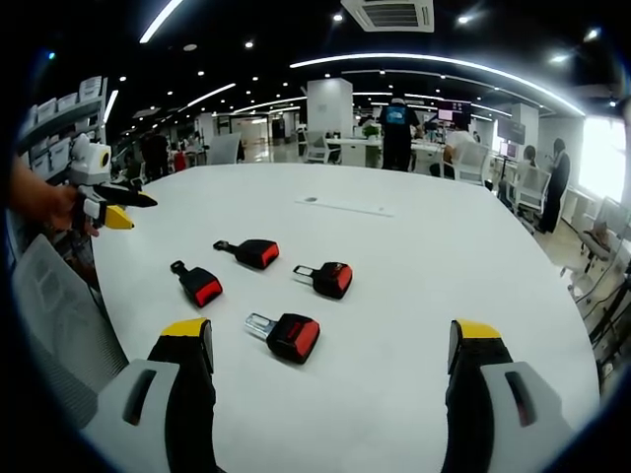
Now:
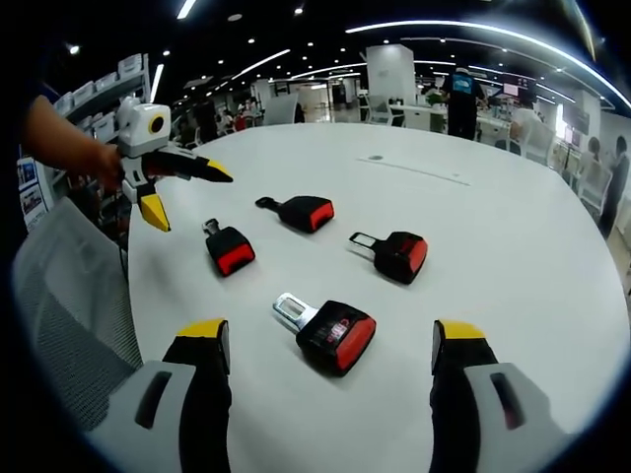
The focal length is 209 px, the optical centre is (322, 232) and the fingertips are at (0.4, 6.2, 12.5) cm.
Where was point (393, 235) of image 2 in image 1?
[325, 265]
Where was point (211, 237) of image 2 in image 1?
[183, 277]
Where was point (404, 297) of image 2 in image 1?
[338, 308]
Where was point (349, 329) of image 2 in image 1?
[301, 328]
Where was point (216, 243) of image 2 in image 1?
[189, 281]
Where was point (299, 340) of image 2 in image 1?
[268, 342]
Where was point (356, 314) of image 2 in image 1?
[304, 319]
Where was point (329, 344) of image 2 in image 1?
[289, 339]
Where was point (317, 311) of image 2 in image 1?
[277, 322]
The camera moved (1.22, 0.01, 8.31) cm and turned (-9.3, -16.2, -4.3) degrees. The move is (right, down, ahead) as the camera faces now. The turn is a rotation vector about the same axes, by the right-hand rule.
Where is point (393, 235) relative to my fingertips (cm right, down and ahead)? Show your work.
Same point in image 1: (325, 265)
Lens distortion: small
With the camera's turn undone = (325, 265) rotated by (9.3, 16.2, 4.3) degrees = (384, 234)
Shift in x = 384 - 393 = -9 px, too small to triangulate
Estimated depth: about 22.6 cm
Right of the camera: about 8.1 cm
Down from the camera: about 0.3 cm
From the fingertips = (right, down, depth) - fingertips = (8.1, 0.3, 22.6) - (0.4, 6.2, 12.5) = (7.7, -5.9, 10.1) cm
Is that point where the fingertips would close? no
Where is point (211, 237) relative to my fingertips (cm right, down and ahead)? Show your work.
Same point in image 1: (183, 277)
Lens distortion: too large to triangulate
Estimated depth: about 26.2 cm
Right of the camera: about -15.4 cm
Down from the camera: about 0.8 cm
From the fingertips = (right, down, depth) - fingertips = (-15.4, 0.8, 26.2) - (0.4, 6.2, 12.5) = (-15.8, -5.4, 13.7) cm
Is that point where the fingertips would close? no
